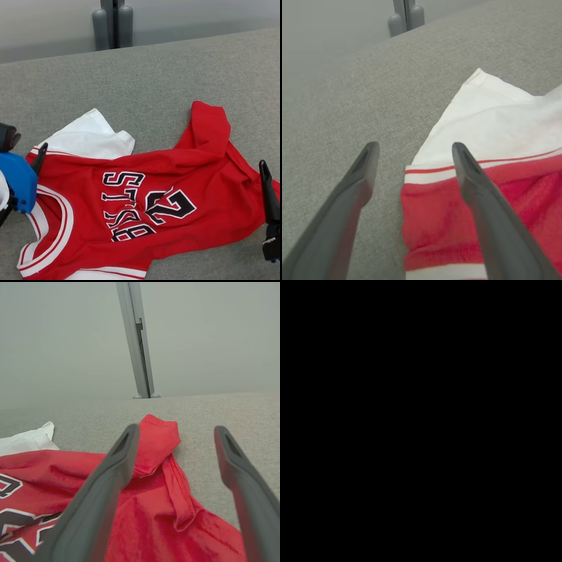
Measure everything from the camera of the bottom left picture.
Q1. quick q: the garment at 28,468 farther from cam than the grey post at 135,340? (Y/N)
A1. N

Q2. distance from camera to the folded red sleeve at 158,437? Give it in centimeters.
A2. 23.5 centimeters

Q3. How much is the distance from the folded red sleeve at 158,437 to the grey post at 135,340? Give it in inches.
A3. 19.1 inches

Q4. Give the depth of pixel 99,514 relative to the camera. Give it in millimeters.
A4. 65 millimeters

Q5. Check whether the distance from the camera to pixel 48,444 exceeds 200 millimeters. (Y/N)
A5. Y

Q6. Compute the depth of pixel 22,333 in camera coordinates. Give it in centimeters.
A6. 68.7 centimeters

